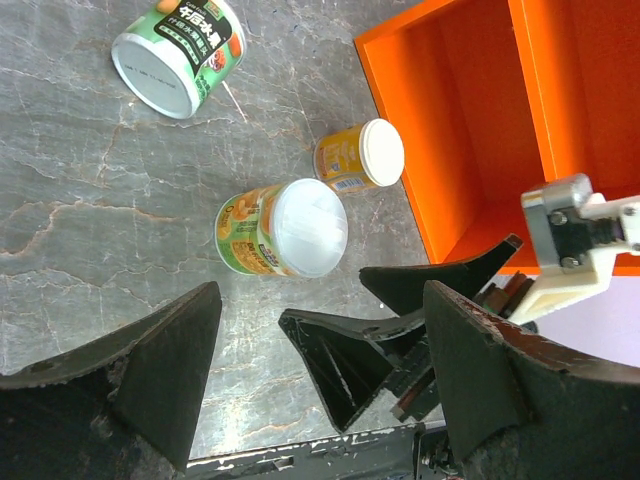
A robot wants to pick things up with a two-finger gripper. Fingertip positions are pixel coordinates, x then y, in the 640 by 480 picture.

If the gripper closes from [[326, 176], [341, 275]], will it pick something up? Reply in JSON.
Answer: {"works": false, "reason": "slips"}

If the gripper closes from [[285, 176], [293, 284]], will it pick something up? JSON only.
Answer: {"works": true}

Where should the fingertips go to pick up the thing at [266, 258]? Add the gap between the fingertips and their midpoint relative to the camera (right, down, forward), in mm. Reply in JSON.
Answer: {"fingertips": [[282, 174], [294, 286]], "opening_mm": 90, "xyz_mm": [-30, -7, 313]}

